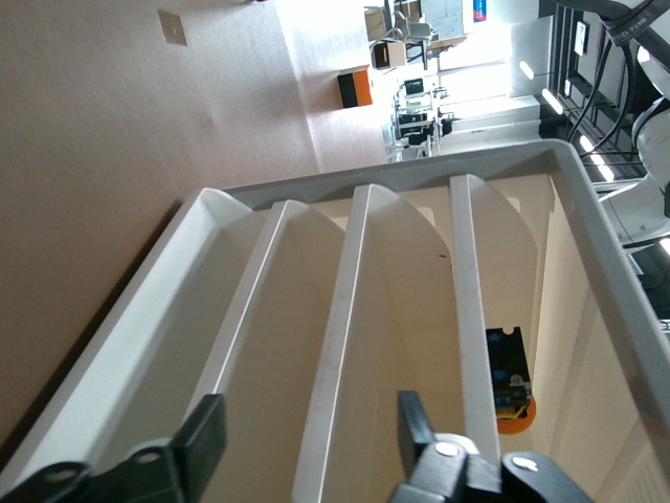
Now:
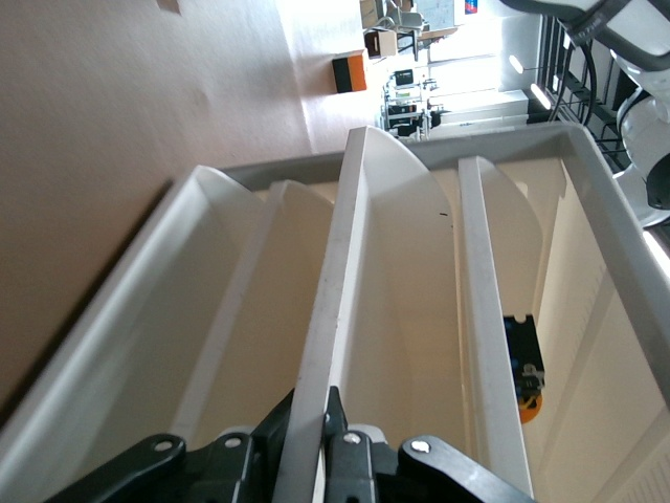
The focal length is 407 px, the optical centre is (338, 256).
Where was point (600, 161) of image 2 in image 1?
[584, 180]
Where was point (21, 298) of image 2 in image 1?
[40, 317]
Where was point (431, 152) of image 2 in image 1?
[425, 170]
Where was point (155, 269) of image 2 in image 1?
[163, 288]
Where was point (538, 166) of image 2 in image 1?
[528, 181]
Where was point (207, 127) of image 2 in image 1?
[214, 149]
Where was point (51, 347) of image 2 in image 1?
[67, 362]
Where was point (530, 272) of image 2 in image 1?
[526, 284]
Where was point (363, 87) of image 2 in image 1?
[369, 101]
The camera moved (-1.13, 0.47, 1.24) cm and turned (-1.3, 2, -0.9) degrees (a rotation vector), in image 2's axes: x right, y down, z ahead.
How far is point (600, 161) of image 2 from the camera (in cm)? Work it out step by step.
Match in image 1: (584, 180)
Lens distortion: small
Corrected for the turn = (584, 180) rotated by (1.3, -2, 0.9) degrees = (567, 176)
Shift in x = 567 − 600 = -33 px
Pixels from centre = 567 − 338 = 229 px
Depth = (focal length × move right − pixels from centre × move ahead) / shift = (407 × (-1.13) − 229 × 1.24) / (-33) = (-459.91 − 283.96) / (-33) = -743.87 / (-33) = 22.5 cm
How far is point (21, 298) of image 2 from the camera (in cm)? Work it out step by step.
Match in image 1: (40, 317)
Lens distortion: small
Corrected for the turn = (40, 317) rotated by (1.3, -2, 0.9) degrees = (18, 304)
Shift in y = 304 − 298 = 6 px, too small to triangulate
Depth by eye ≈ 19.3 cm
